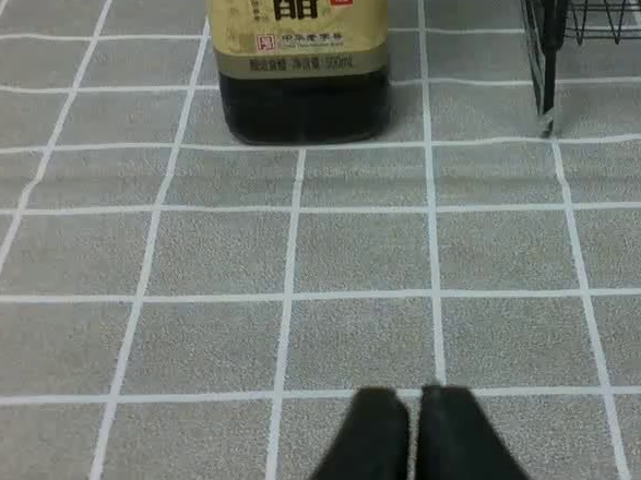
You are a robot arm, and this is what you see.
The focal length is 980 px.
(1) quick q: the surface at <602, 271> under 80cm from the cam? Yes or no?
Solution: yes
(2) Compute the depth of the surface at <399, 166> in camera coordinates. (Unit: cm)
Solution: 35.8cm
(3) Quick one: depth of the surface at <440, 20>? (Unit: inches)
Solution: 16.8in
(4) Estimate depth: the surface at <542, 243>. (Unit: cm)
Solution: 32.4cm
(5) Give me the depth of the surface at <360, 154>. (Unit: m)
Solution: 0.363m
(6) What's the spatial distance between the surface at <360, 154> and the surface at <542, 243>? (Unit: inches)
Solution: 3.1in
